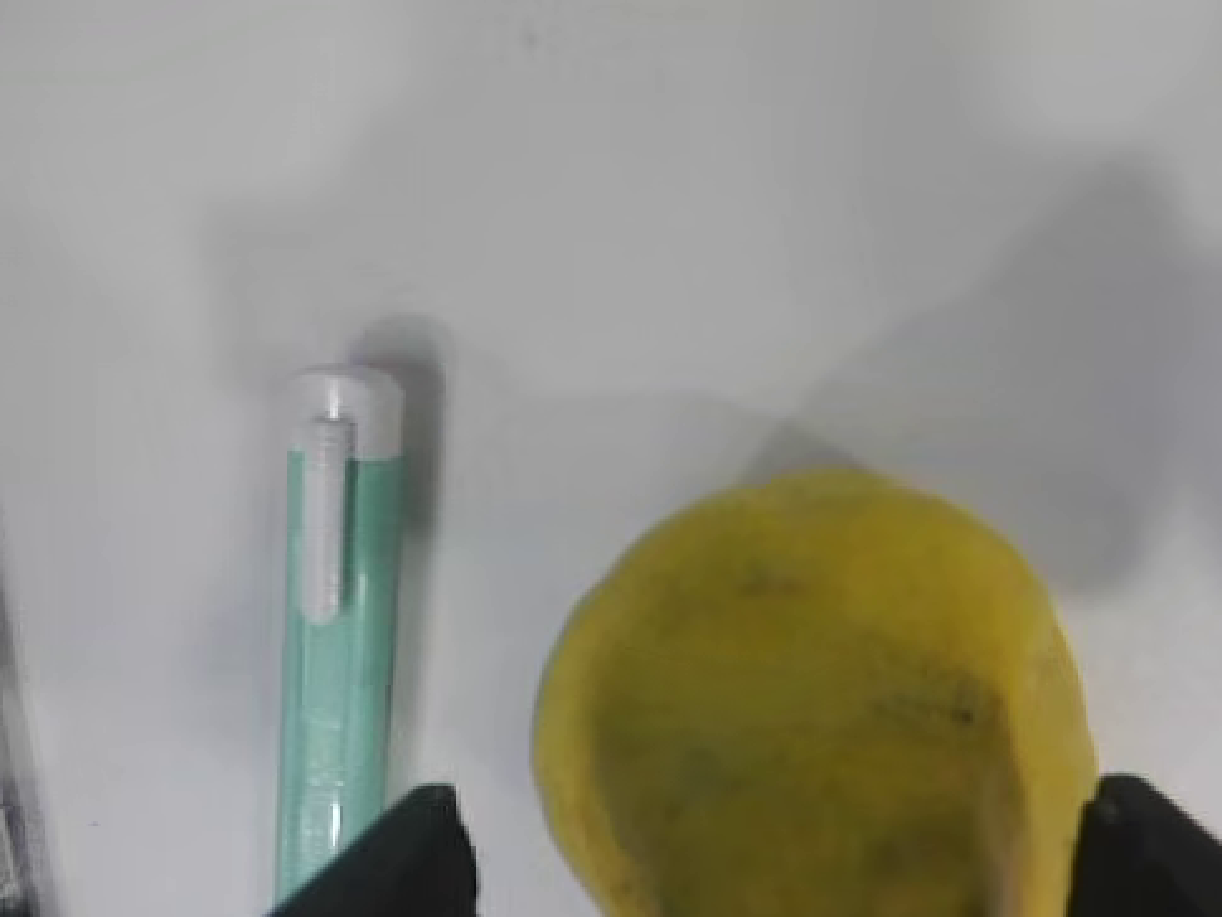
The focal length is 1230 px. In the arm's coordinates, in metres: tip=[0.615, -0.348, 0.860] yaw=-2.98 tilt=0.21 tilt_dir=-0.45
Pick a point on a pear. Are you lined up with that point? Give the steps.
Pear: at (822, 807)
Where the gripper would land: (763, 816)
Gap right in the image ≈ 0.006 m
Gap up in the image ≈ 0.006 m
Image right, in the arm's axes = (cos(yaw), sin(yaw)) = (cos(-2.98), sin(-2.98)) = (-0.987, -0.161)
Image up, in the arm's axes = (-sin(yaw), cos(yaw)) = (0.161, -0.987)
Move = gap right · image right + gap up · image up = 0.006 · (-0.987, -0.161) + 0.006 · (0.161, -0.987) = (-0.005, -0.007) m
New position = tip + move = (0.615, -0.348) + (-0.005, -0.007) = (0.610, -0.355) m
Distance to move = √((-0.005)² + (-0.007)²) = 0.009 m
Lined up (within 0.02 m)? 0.009 < 0.02, so yes
